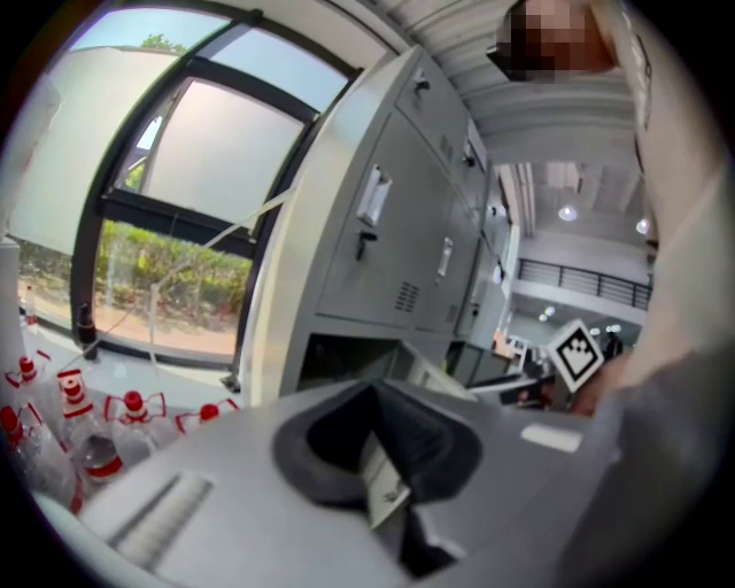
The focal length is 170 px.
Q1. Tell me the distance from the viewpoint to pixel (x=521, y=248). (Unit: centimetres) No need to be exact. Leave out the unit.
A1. 490

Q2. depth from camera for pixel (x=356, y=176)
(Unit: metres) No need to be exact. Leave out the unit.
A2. 0.24

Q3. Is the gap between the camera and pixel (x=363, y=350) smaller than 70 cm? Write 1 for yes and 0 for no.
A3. 1

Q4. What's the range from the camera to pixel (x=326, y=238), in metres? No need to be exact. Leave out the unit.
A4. 0.23

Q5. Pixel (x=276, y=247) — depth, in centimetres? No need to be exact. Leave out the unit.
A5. 50

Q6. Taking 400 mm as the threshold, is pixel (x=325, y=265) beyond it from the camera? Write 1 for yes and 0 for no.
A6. 0

